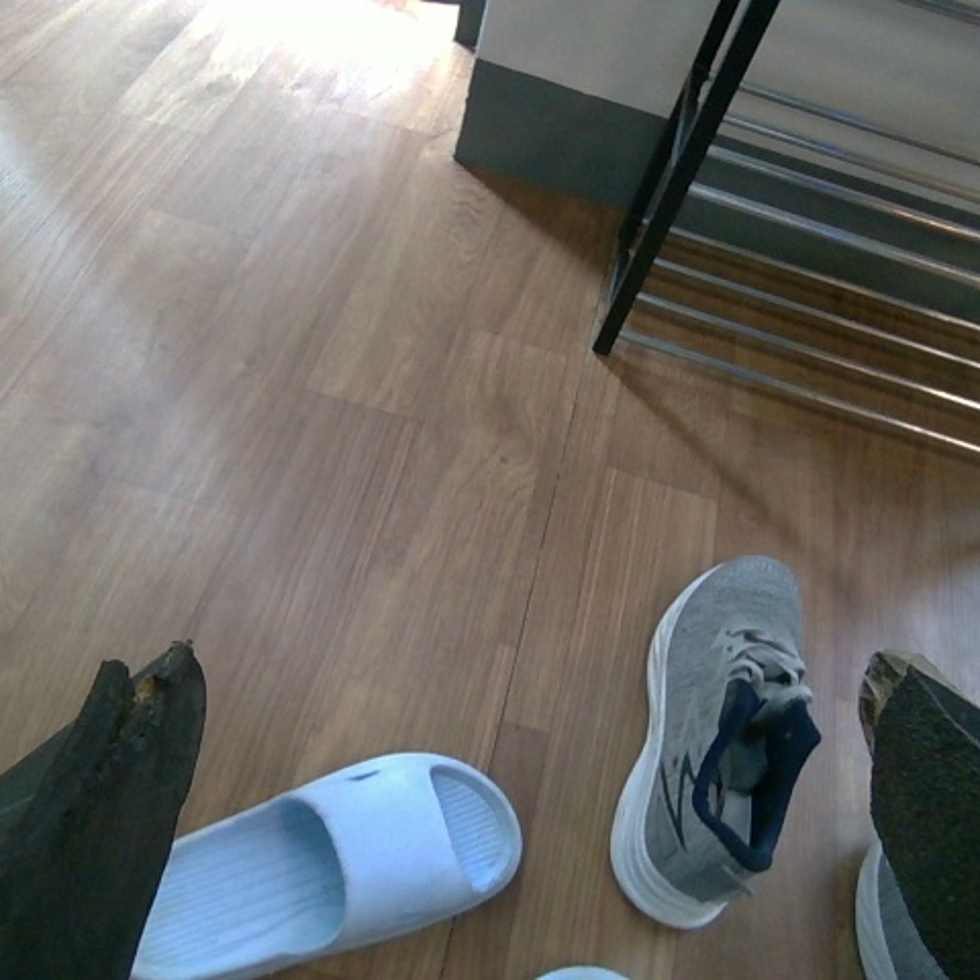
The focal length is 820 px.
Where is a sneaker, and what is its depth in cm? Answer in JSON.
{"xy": [729, 736], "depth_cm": 47.9}
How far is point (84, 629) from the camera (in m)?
0.552
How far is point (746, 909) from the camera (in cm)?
51.1
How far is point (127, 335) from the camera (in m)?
0.687
